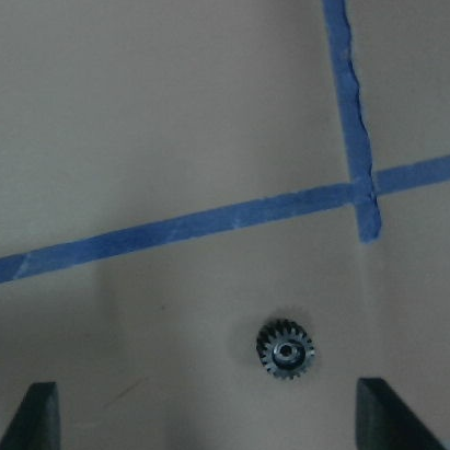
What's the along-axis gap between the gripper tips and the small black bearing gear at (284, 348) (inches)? 1.8
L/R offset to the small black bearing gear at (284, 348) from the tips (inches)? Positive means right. 1.4
